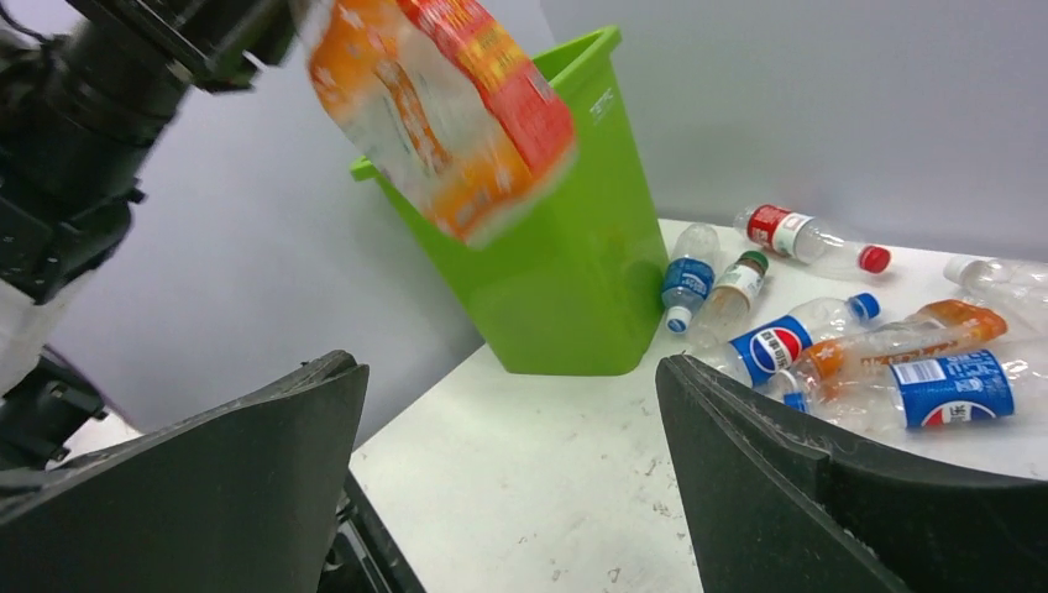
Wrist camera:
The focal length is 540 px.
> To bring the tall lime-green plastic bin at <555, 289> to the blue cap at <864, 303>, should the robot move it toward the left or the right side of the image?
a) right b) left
a)
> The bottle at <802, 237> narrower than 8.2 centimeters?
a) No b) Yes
b)
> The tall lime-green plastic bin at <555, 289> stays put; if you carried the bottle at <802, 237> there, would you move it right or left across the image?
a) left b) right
a)
